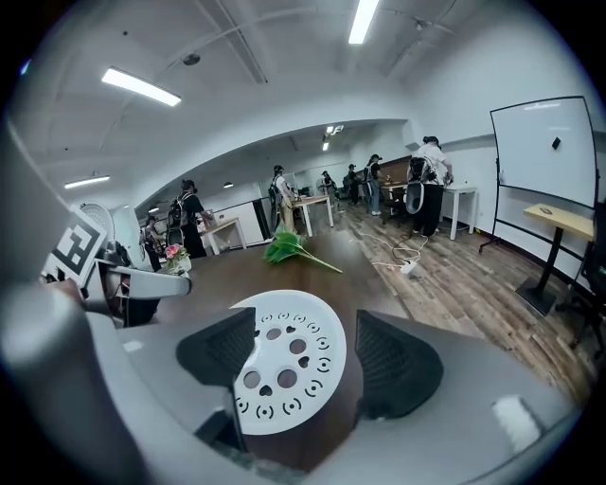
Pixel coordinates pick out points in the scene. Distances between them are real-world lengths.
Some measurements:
[INFO] Euclidean pixel (233, 132)–pixel (219, 134): 0.34 m.
[INFO] Euclidean pixel (400, 294)–pixel (396, 184): 2.90 m.
[INFO] Euclidean pixel (392, 240)–pixel (364, 200): 4.02 m.
[INFO] pixel (219, 134) distance from viewpoint: 2.28 m.
[INFO] farthest of pixel (233, 132) and pixel (396, 184): Pixel (396, 184).
[INFO] closer to viewer pixel (392, 240) vs pixel (400, 294): Pixel (400, 294).
[INFO] front-most of pixel (251, 368), pixel (364, 200): Pixel (251, 368).
